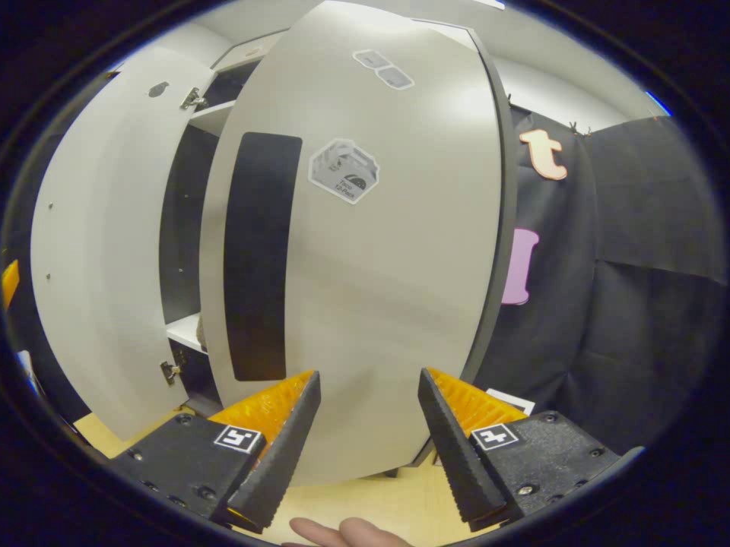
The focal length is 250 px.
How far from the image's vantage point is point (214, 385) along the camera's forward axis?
0.425 meters

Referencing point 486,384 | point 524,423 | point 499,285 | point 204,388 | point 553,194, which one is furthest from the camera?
point 486,384

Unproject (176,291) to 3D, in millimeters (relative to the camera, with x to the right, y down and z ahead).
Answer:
(-354, 35, 357)

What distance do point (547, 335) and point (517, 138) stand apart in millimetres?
1035

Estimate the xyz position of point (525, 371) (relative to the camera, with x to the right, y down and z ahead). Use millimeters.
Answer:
(805, 549, 929)

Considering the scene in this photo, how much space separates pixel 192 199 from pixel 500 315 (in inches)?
45.05

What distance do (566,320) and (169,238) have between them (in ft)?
4.654

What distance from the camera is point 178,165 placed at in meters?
0.301

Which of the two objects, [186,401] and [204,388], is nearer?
[186,401]

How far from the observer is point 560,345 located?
0.850 m

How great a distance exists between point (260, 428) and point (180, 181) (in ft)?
1.533

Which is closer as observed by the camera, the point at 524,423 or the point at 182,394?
the point at 524,423

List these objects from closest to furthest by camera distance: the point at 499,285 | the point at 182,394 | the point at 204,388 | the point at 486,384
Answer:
the point at 499,285, the point at 182,394, the point at 204,388, the point at 486,384

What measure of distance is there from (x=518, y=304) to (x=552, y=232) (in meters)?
0.390

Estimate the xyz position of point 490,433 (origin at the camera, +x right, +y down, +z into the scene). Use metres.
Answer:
(0.047, 0.066, 0.062)

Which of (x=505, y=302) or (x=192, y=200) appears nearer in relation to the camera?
(x=192, y=200)

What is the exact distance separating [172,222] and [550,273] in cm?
125.7

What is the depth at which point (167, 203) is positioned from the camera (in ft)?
0.999

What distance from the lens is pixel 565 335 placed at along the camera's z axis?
837mm

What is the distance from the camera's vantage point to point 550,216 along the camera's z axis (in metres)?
0.792

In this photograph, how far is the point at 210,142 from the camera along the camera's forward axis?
363 millimetres

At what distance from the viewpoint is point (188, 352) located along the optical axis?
376 millimetres

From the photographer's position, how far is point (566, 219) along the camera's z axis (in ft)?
2.512
